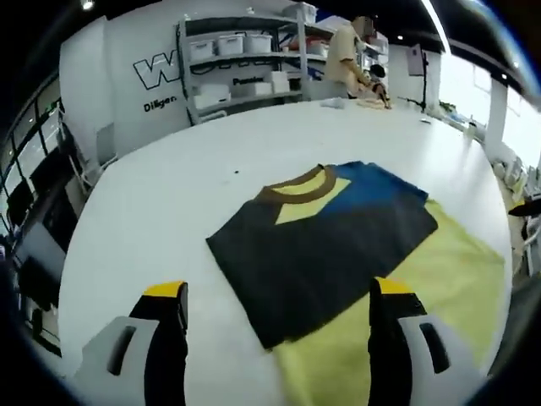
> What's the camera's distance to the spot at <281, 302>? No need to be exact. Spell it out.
Fifteen centimetres
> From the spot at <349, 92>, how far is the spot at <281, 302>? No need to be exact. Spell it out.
One hundred fifty-nine centimetres
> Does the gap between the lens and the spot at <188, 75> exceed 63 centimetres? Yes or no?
Yes
